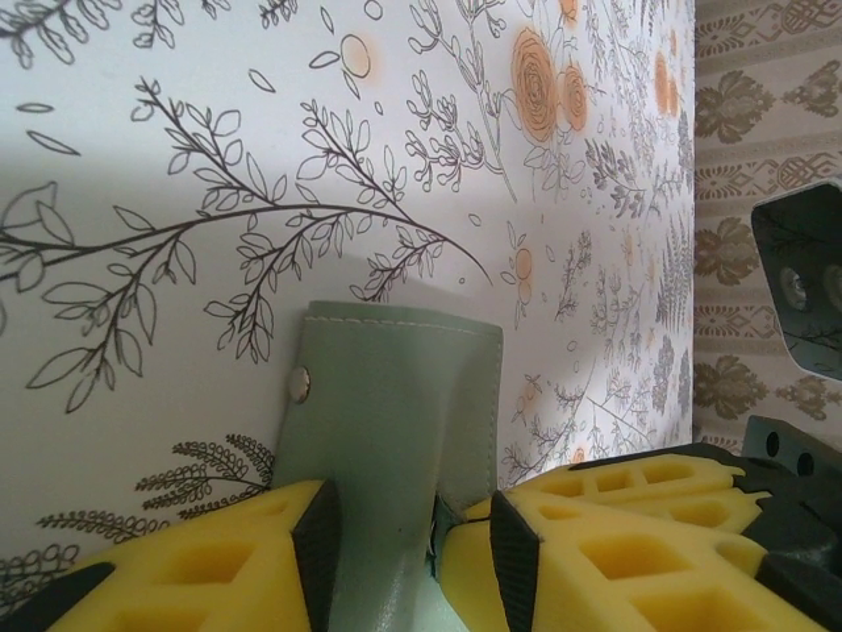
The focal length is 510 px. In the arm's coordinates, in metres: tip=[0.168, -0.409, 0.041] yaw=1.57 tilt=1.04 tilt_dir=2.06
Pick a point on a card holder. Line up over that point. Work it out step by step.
Card holder: pixel (395, 395)
Going straight down, the gripper lands at: (382, 491)
Gap right in the image ≈ 0.003 m
Gap up in the image ≈ 0.019 m
Image right, in the arm's axes = (cos(yaw), sin(yaw)) = (cos(1.57), sin(1.57)) = (0.001, 1.000)
Image up, in the arm's axes = (-sin(yaw), cos(yaw)) = (-1.000, 0.001)
Move = gap right * image right + gap up * image up = 0.003 * (0.001, 1.000) + 0.019 * (-1.000, 0.001) = (-0.019, 0.003) m
New position = tip + move = (0.168, -0.409) + (-0.019, 0.003) = (0.149, -0.406) m
Length of the move = sqrt((-0.019)^2 + 0.003^2) = 0.019 m
Lined up already (within 0.02 m)? 0.019 < 0.02, so yes
